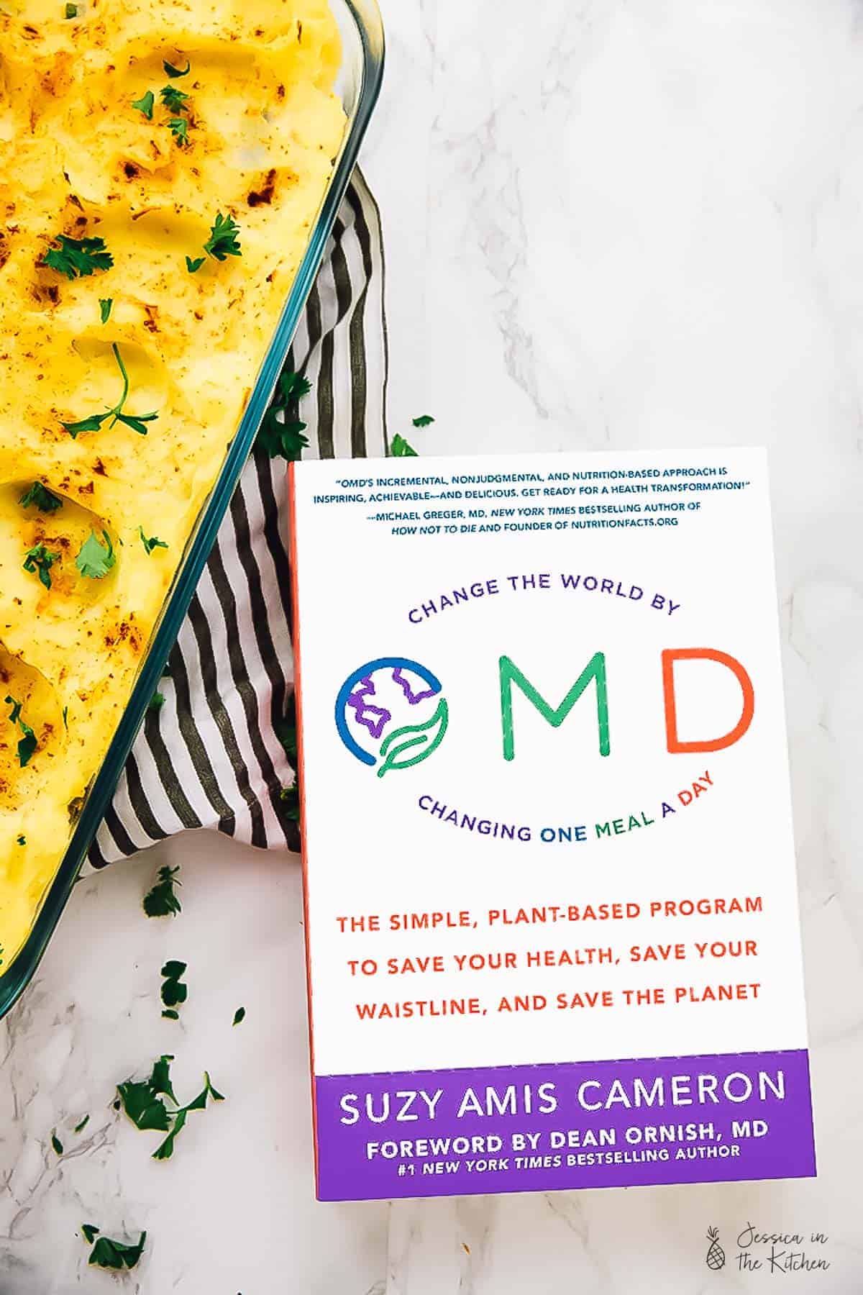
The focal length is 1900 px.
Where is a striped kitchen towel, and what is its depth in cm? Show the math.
Position in the image: (250, 585)
Opposite edges: (172, 834), (359, 171)
Apparent size = √((359 - 172)² + (834 - 171)²) = 689 px
True size ≈ 21.9 cm
Distance = focal length × true size / apparent size = 1900 × 21.9 / 689 = 60.4 cm
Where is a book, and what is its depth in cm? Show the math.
Position in the image: (544, 827)
Opposite edges: (523, 459), (569, 1184)
Apparent size = √((569 - 523)² + (1184 - 459)²) = 726 px
True size ≈ 20.8 cm
Distance = focal length × true size / apparent size = 1900 × 20.8 / 726 = 54.4 cm
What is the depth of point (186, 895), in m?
0.62
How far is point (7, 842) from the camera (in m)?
0.53
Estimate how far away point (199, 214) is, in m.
0.55
